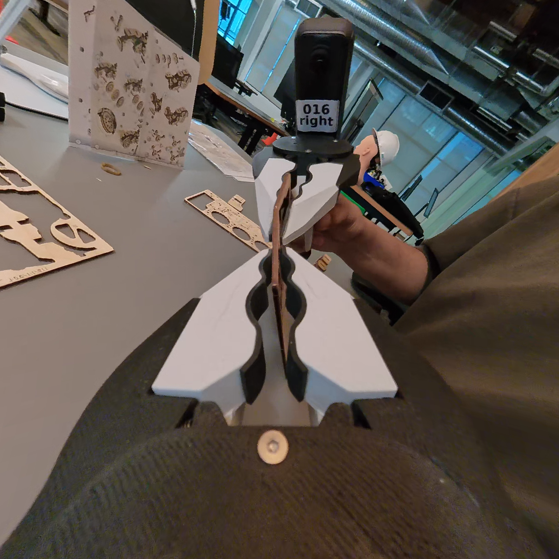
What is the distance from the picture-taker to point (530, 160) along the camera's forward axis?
163.95 inches

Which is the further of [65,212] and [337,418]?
[65,212]

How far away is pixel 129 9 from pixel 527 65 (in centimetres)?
513.7

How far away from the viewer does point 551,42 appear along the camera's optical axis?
296.9 cm

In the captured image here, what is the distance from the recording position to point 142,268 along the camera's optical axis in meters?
0.24

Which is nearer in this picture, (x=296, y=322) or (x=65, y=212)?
(x=296, y=322)

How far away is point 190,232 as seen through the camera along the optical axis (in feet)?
1.08

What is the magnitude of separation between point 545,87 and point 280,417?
499.4 cm

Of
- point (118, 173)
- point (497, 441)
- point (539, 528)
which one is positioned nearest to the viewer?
point (539, 528)

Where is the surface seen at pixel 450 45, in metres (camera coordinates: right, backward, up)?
(2.446, -3.592, 3.345)

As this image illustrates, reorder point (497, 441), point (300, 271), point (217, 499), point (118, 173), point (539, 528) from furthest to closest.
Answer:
point (118, 173) > point (497, 441) > point (539, 528) > point (300, 271) > point (217, 499)

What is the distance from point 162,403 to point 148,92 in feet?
1.45

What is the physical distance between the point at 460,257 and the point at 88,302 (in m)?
0.40

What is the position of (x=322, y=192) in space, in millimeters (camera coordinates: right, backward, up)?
(29, -173, 60)

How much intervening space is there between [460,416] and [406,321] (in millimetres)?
313

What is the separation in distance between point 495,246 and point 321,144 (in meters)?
0.23

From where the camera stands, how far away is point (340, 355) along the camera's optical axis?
2.92 inches

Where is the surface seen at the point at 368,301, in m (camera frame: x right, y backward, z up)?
(0.184, -0.535, -0.045)

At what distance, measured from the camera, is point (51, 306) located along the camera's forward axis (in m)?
0.17

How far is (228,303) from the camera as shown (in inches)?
3.64

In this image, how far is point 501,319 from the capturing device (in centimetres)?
23.7

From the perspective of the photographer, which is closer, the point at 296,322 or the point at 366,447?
the point at 366,447

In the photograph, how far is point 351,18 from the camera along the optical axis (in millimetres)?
4466
